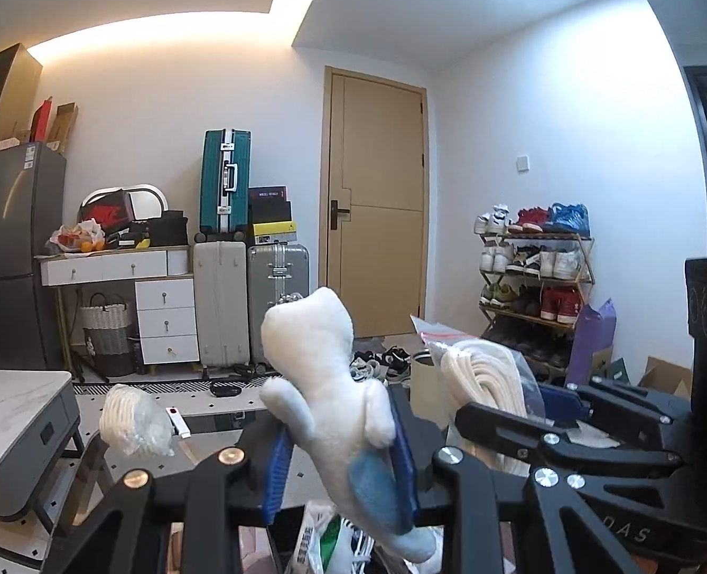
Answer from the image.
From the lens, the surface at (587, 247) is about 1.31 m away.
The vector from the surface at (135, 426) to the surface at (404, 141) has a length of 2.64 m.
Taking depth into account, the surface at (369, 53) and the surface at (335, 433) are 2.91 m apart.
Seen from the camera, the surface at (135, 426) lies at a depth of 0.34 m.
Weighing the surface at (369, 53) against the surface at (217, 363) for camera distance, the nearer is the surface at (217, 363).
From the lens, the surface at (335, 433) is about 0.10 m away.
The depth at the surface at (404, 141) is 2.47 m.
The estimated depth of the surface at (385, 329) from the camera is 2.64 m.
